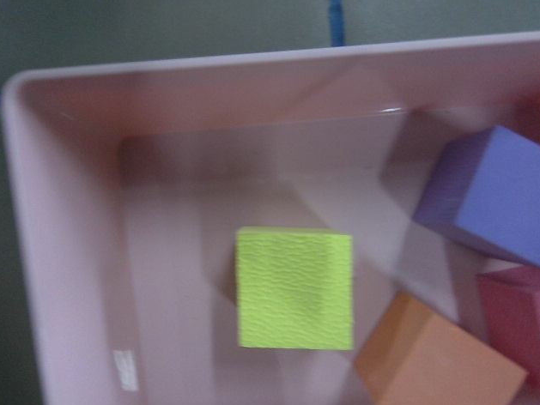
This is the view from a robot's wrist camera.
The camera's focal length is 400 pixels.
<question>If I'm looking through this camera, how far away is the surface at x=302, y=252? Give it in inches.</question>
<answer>8.9 inches</answer>
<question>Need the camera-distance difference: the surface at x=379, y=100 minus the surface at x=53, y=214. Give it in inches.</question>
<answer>2.0 inches</answer>
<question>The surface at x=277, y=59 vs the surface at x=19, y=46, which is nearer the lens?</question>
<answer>the surface at x=277, y=59</answer>
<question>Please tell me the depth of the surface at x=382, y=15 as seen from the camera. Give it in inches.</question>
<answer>11.0 inches</answer>
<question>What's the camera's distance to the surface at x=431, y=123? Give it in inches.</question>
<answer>11.1 inches</answer>
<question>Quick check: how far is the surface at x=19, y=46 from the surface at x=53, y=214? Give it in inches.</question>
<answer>6.1 inches</answer>
